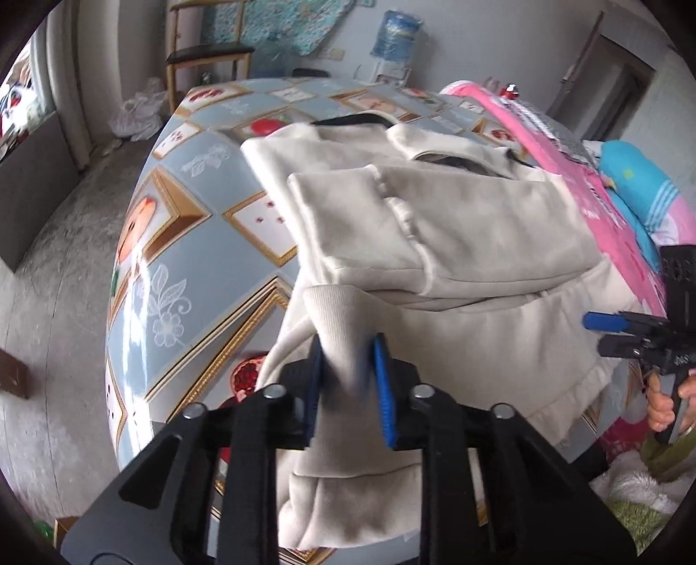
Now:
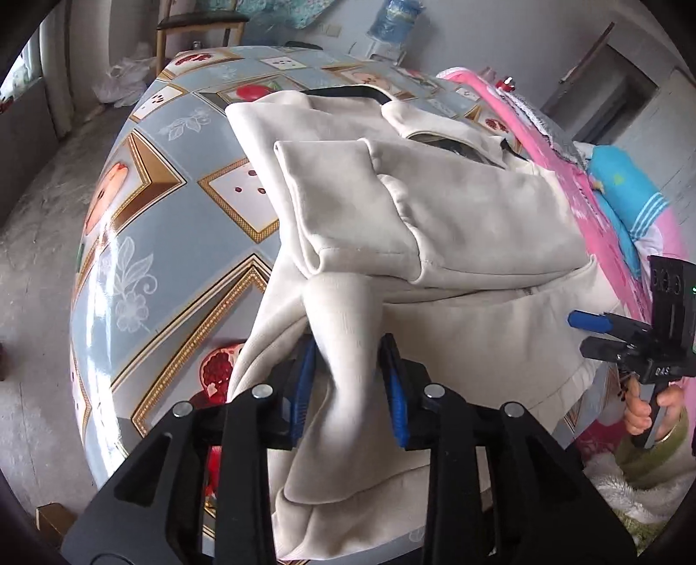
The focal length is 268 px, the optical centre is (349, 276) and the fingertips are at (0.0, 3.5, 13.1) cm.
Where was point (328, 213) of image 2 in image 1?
[340, 237]
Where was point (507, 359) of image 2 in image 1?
[518, 362]
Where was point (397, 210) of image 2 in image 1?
[404, 229]
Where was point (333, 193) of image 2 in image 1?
[344, 218]
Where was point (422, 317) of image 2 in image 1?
[430, 325]
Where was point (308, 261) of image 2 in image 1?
[323, 280]
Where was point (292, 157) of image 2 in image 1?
[306, 188]
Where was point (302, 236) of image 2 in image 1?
[317, 258]
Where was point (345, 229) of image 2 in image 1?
[355, 250]
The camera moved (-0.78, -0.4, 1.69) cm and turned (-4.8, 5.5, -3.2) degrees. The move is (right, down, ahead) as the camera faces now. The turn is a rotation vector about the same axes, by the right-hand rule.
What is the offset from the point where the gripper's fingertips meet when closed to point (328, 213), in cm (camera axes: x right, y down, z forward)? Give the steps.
In image 1: (340, 237)
Lens distortion: small
With the camera's turn undone = (340, 237) rotated by (4.8, -5.5, 3.2) degrees = (317, 212)
Shift in x = 317 − 328 = -11 px
Pixels from centre = 317 − 349 = -32 px
Depth = (focal length × move right − pixels from centre × move ahead) / shift = (268 × (-0.78) − (-32) × 1.69) / (-11) = (-209.04 − (-54.08)) / (-11) = -154.96 / (-11) = 14.1 cm
Right of the camera = (x − centre x) × depth / focal length = (328 − 349) × 14.1 / 268 = -1.1 cm
Down from the camera = (y − centre y) × depth / focal length = (213 − 276) × 14.1 / 268 = -3.3 cm
From the fingertips = (right, down, depth) − fingertips = (-1.1, -3.3, 14.1) − (0.0, 3.5, 13.1) = (-1.1, -6.8, 1.0) cm
Would the fingertips close on that exact spot? no
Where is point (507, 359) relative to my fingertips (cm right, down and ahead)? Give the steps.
In image 1: (518, 362)
Lens distortion: too large to triangulate
Estimated depth ≈ 15.8 cm
Right of the camera ≈ 11.1 cm
Down from the camera ≈ 5.9 cm
From the fingertips = (right, down, depth) − fingertips = (11.1, 5.9, 15.8) − (0.0, 3.5, 13.1) = (11.1, 2.4, 2.7) cm
Would the fingertips close on that exact spot? no
